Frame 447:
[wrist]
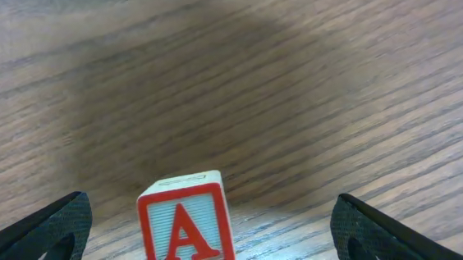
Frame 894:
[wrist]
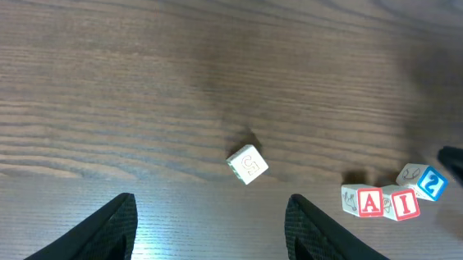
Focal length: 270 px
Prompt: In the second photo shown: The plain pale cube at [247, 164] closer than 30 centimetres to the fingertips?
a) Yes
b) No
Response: a

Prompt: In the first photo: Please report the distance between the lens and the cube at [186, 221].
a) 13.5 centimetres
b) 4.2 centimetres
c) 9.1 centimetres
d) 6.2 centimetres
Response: c

